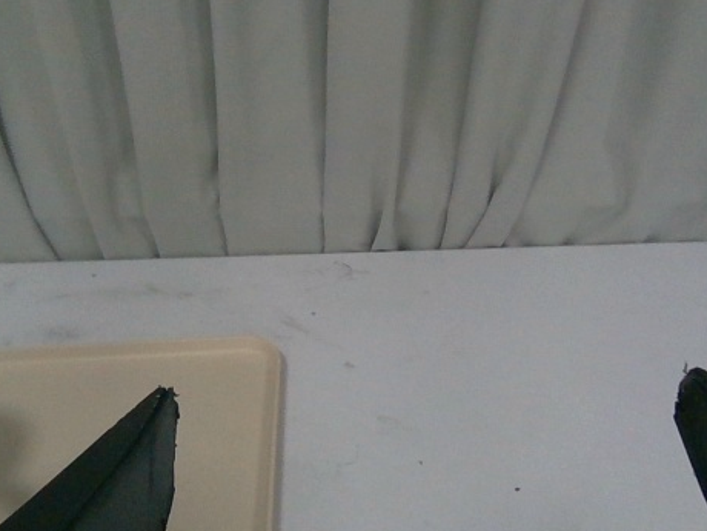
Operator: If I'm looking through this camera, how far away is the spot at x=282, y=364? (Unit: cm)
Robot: about 51.0 cm
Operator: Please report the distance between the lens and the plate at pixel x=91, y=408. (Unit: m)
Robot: about 0.466 m
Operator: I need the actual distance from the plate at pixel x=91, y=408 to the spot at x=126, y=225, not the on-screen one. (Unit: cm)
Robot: about 21.2 cm
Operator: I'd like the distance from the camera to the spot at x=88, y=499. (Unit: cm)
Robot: about 7.3 cm
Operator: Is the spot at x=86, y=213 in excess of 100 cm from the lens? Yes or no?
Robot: no
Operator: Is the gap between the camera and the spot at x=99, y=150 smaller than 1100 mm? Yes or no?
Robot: yes
